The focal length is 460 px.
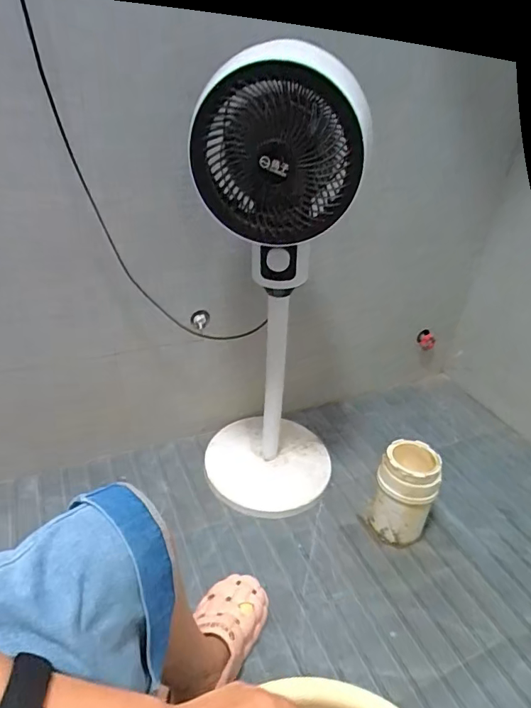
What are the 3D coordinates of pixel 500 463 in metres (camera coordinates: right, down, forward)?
(0.563, 0.263, 1.113)

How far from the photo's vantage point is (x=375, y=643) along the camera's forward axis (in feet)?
2.435

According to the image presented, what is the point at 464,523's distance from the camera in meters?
0.945

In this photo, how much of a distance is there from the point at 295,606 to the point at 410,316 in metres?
0.778

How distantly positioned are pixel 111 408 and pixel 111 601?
0.676m

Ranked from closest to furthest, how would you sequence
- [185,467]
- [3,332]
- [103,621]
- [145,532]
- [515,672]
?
[103,621]
[145,532]
[515,672]
[3,332]
[185,467]

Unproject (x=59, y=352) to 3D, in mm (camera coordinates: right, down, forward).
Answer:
(-398, -3, 897)

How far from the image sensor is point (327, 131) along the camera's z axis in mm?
574

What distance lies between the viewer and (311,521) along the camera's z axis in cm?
92.6

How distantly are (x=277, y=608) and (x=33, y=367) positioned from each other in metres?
0.637

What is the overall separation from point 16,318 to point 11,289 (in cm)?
6.2

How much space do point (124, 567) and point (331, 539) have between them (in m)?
0.607

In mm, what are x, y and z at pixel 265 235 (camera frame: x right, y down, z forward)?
(1, -173, 674)

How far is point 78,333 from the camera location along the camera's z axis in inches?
34.60

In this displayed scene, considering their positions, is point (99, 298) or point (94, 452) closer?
point (99, 298)

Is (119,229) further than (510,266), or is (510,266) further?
(510,266)

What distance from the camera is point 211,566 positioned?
834mm

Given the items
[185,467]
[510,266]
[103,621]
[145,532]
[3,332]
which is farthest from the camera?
[510,266]

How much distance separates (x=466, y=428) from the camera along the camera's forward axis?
1.207 meters

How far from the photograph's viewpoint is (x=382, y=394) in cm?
127.6

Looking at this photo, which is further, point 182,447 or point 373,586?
point 182,447

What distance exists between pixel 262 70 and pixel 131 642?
618mm

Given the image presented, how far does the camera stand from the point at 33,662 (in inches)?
11.08
